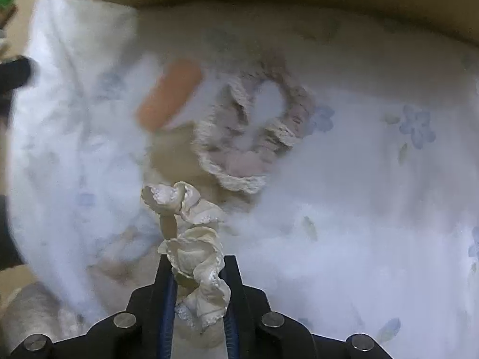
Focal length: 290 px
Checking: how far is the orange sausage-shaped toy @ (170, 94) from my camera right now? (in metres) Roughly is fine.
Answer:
The camera is separated from the orange sausage-shaped toy @ (170, 94) by 0.18 metres.
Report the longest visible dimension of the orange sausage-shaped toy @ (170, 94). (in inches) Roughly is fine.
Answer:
The estimated length of the orange sausage-shaped toy @ (170, 94) is 2 inches.
